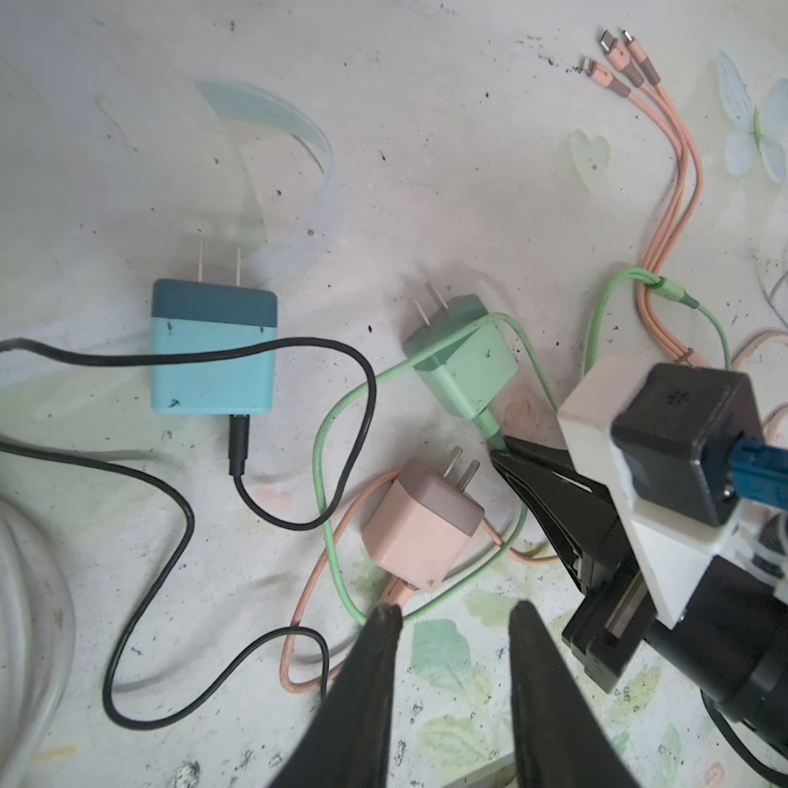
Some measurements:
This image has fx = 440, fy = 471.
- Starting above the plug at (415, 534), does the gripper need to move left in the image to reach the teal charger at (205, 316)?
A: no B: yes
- B
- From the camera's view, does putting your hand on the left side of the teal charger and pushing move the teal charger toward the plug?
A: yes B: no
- A
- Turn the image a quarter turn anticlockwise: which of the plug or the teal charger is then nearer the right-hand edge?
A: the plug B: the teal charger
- A
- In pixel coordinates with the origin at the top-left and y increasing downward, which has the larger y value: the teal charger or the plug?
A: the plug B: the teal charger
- A
